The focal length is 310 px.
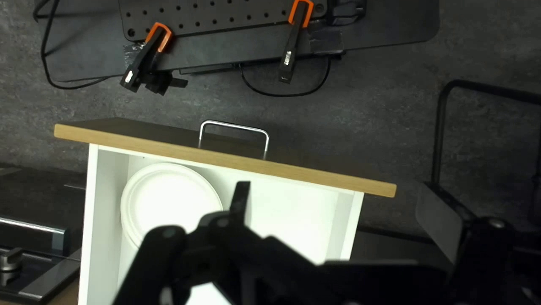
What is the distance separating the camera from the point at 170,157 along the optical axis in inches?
16.21

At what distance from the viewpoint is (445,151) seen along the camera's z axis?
118.6 centimetres

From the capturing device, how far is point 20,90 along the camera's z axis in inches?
51.31

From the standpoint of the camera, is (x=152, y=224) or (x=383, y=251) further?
(x=383, y=251)

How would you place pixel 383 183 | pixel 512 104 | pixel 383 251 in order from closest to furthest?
pixel 383 183, pixel 383 251, pixel 512 104

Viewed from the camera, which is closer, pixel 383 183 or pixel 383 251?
pixel 383 183

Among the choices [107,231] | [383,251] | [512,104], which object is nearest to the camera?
[107,231]

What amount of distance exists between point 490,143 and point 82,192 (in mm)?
1512

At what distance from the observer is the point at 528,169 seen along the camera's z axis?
46.36 inches

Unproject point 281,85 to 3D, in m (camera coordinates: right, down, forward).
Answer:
(0.038, -0.260, 1.196)

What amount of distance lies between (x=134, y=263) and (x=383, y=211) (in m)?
1.259

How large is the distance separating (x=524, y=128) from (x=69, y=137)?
1.424 m

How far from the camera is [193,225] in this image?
1.733 feet

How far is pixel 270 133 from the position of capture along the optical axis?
4.045ft

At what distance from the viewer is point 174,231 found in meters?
0.109

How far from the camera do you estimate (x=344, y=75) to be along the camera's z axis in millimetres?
1169

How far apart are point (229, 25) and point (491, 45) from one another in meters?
1.100

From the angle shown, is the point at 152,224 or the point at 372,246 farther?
the point at 372,246

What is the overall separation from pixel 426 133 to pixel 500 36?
417 millimetres

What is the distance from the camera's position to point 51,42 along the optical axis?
0.484 meters

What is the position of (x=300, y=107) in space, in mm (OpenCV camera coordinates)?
(112, -176, 1203)

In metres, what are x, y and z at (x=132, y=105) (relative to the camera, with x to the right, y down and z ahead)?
(-0.573, -0.195, 1.278)

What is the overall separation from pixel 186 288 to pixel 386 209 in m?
1.240
